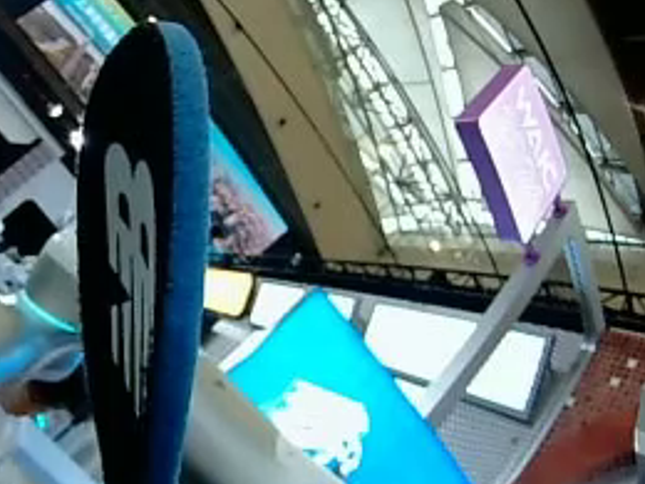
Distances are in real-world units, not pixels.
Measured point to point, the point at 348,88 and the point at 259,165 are 160.3 cm apart.
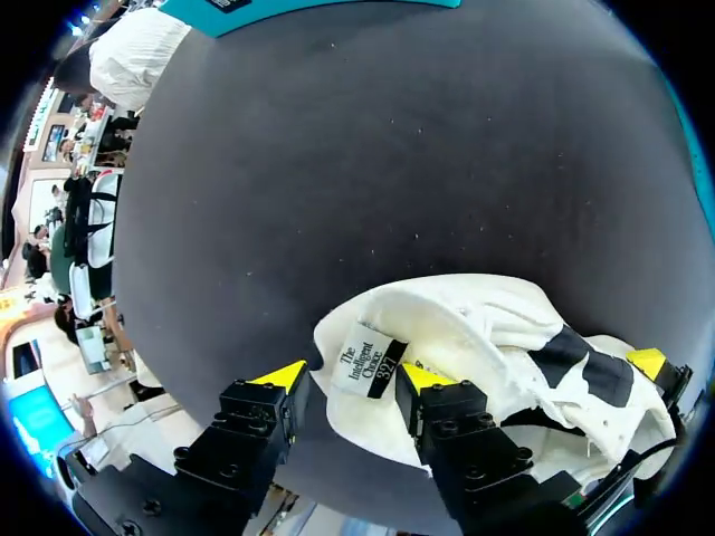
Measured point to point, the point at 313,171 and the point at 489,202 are 12.4 cm apart.
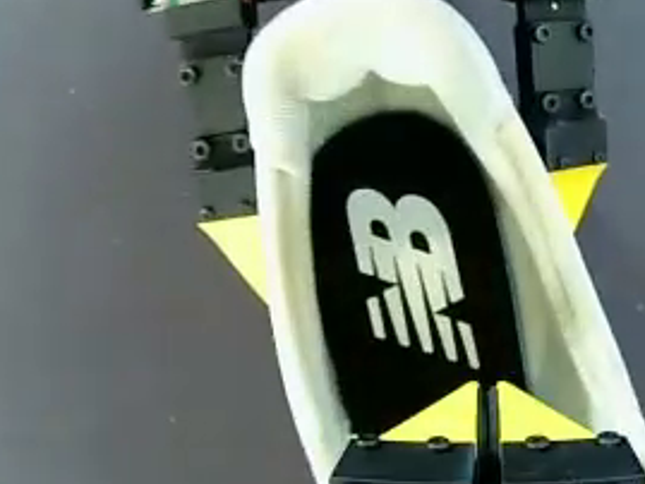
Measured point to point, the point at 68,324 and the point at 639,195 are 25.5 cm apart.
